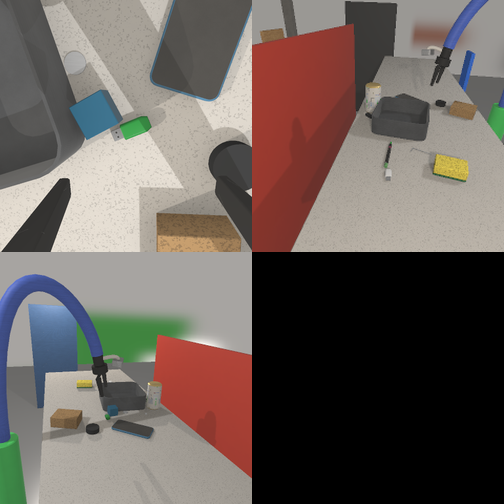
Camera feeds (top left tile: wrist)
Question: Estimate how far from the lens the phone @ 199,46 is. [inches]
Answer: 8.3 in from the camera.

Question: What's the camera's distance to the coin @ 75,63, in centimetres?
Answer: It's 23.4 cm away.

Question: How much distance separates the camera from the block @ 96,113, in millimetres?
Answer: Looks like 204 mm.

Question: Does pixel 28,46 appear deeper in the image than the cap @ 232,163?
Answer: No.

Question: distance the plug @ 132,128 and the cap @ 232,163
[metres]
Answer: It comes to 0.108 m.

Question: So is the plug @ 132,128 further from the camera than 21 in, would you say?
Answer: No.

